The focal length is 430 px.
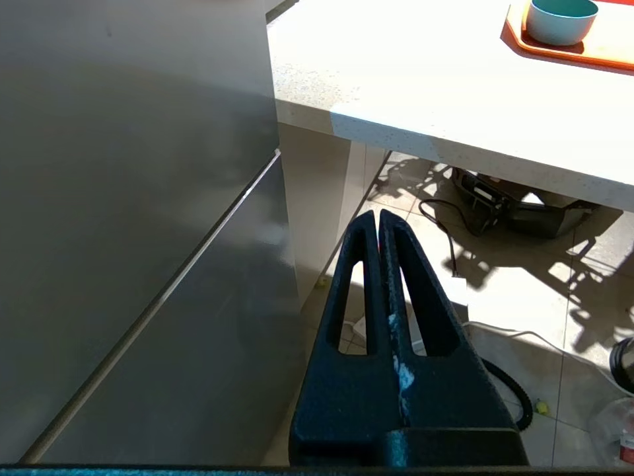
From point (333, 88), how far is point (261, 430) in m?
0.64

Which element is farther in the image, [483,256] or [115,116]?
[483,256]

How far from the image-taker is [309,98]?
2.086 feet

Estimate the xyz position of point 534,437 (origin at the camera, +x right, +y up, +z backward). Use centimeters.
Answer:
(57.3, -52.3, -108.2)

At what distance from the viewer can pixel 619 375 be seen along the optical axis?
1168 millimetres

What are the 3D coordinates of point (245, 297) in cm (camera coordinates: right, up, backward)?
(-9.5, -8.0, -58.7)

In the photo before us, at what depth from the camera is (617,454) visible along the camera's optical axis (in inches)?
40.78

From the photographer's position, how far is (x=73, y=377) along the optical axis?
0.35 metres

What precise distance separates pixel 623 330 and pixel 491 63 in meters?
1.07

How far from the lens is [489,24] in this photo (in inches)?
30.50

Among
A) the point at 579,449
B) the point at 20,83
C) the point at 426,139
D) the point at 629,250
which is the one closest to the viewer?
the point at 20,83

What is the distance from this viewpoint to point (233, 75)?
416mm

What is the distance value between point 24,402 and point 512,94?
678 mm

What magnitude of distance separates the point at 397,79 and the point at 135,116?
45.4 centimetres

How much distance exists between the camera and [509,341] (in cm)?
127.0

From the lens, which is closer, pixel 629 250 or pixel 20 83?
pixel 20 83

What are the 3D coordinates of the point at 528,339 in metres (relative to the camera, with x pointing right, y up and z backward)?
(0.650, -0.310, -1.273)

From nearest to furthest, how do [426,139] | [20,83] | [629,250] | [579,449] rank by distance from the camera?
[20,83], [426,139], [579,449], [629,250]

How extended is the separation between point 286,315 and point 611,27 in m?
0.78

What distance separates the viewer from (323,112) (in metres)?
0.63

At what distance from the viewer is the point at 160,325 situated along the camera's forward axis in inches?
17.16

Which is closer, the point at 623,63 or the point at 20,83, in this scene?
the point at 20,83

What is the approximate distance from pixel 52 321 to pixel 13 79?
0.549 feet
